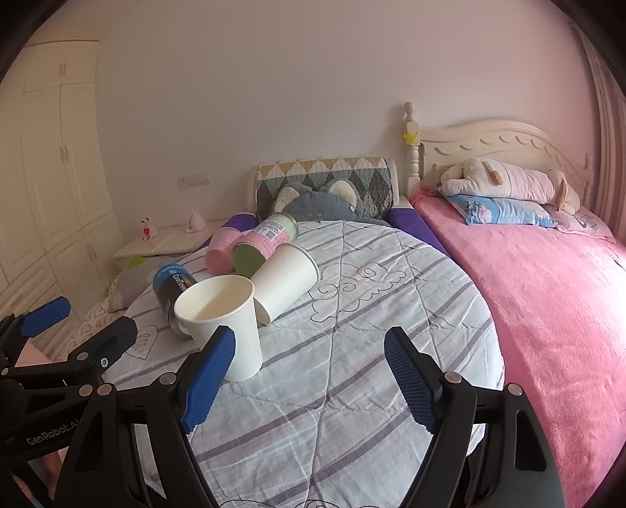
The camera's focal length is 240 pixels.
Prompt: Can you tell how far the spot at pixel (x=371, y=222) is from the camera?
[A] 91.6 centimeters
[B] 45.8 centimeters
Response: [A]

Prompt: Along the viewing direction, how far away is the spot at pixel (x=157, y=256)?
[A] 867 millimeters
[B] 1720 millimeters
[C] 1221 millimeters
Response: [C]

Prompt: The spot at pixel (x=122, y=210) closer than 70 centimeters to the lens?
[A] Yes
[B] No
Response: [B]

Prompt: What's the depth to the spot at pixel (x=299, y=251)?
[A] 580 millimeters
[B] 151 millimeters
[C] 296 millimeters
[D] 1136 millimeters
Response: [C]

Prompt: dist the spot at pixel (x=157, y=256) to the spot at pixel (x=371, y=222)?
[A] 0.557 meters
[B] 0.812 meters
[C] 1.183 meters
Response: [C]

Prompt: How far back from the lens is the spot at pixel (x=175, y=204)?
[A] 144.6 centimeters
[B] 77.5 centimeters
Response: [A]

